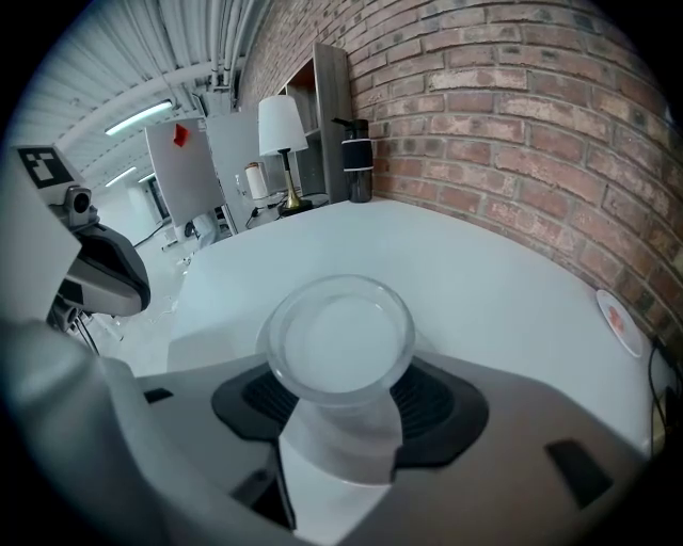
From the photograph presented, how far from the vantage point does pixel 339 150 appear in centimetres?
48.0

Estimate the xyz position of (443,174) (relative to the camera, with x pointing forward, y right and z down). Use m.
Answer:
(0.338, 0.245, -0.251)

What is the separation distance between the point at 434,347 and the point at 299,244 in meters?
0.266

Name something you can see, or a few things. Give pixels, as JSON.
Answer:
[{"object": "cup", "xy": [339, 341]}, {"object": "wall", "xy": [511, 118]}]

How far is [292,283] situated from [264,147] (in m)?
0.463

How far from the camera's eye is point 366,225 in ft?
1.135

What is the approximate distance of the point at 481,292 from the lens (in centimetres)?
17.0

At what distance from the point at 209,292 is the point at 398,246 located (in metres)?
0.314

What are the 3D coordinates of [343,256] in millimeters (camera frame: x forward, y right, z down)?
(253, -6, -26)

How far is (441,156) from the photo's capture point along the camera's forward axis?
31.8 centimetres

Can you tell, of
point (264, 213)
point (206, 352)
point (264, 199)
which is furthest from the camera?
point (264, 199)

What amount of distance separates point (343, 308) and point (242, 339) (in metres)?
0.141

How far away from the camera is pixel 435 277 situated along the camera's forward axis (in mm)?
199

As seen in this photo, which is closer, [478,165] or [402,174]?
[478,165]

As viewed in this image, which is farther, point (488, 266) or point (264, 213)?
point (264, 213)

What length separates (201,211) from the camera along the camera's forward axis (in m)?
1.042

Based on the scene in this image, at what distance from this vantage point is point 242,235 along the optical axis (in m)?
0.367

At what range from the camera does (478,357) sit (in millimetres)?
112
